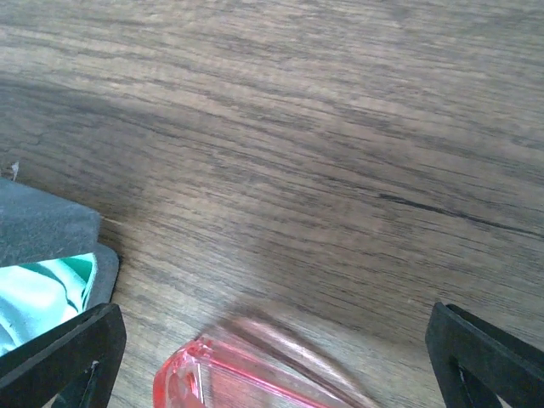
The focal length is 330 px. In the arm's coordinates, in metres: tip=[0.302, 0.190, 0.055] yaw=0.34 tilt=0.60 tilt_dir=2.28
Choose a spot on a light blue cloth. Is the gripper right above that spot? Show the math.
Light blue cloth: pixel (42, 293)
Going straight down, the gripper lands at: (300, 300)
Error right in the picture ~ -0.125 m
Error up in the picture ~ -0.002 m
Picture right, in the arm's axes = (cos(yaw), sin(yaw)) = (cos(0.34), sin(0.34)) = (0.943, 0.333)
Picture up, in the arm's axes = (-sin(yaw), cos(yaw)) = (-0.333, 0.943)
Move = error right * picture right + error up * picture up = -0.125 * (0.943, 0.333) + (-0.002) * (-0.333, 0.943) = (-0.117, -0.044) m
Goal = tip + move = (0.302, 0.190) + (-0.117, -0.044) = (0.185, 0.146) m
Length of the move = sqrt((-0.117)**2 + (-0.044)**2) = 0.125 m
Lined up (within 0.02 m)? 0.125 >= 0.02, so no
